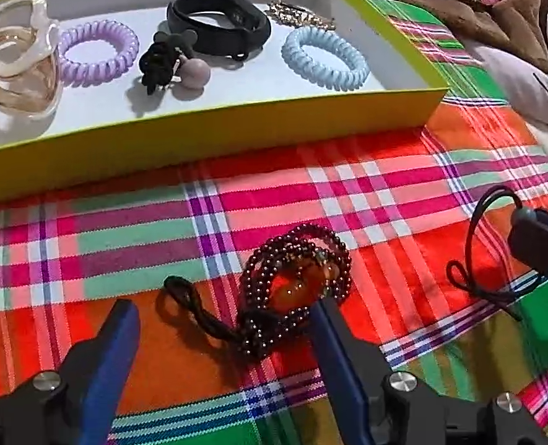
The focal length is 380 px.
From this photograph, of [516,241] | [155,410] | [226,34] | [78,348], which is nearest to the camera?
[78,348]

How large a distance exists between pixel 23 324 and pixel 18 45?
16.1 cm

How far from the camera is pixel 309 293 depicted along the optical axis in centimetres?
13.8

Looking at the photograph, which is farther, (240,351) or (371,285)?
(371,285)

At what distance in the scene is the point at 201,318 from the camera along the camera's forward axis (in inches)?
4.72

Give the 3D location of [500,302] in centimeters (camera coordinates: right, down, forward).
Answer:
(11.4, 4.0, 16.3)

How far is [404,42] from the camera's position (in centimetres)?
21.4

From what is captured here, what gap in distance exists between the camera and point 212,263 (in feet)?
0.448

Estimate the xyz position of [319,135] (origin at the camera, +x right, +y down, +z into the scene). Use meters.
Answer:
(0.023, -0.042, 0.181)

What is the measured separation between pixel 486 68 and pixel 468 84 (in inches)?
9.99

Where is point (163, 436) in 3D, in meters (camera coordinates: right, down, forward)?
(-0.032, 0.067, 0.102)

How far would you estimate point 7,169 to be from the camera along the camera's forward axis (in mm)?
110

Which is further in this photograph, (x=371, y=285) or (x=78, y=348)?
(x=371, y=285)

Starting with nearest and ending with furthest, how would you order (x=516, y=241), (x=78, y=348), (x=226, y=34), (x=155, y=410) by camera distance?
(x=78, y=348), (x=155, y=410), (x=516, y=241), (x=226, y=34)

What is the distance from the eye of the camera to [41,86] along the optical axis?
0.435ft

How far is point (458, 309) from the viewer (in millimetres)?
155

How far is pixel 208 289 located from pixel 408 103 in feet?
0.455

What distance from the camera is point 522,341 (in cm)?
15.6

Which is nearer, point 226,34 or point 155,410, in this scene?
point 155,410

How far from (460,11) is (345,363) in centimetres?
60.3

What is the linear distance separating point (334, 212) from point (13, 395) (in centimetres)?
13.7

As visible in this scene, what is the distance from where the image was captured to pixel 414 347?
0.140 meters

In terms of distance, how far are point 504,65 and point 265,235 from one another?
516mm
